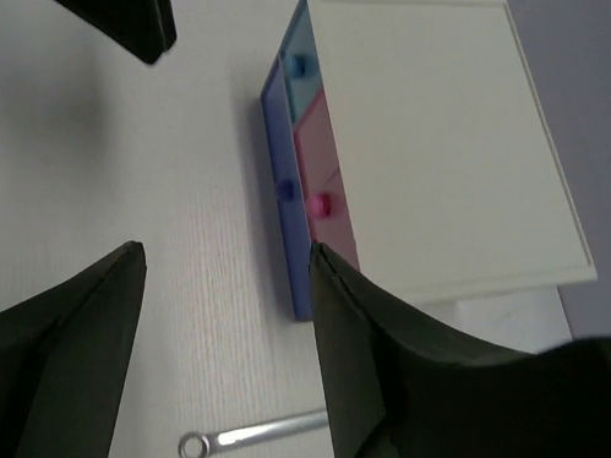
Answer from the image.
Query: quick check: the pink knob left or right of the tool tip
Result: right
Query: 8 centimeters forward along the gripper axis — would that still leave it short of the pink knob?
Result: Yes
Query: Estimate the straight-line distance from the gripper tips to the wrench. Report lengths in centimetres.
Result: 29.8
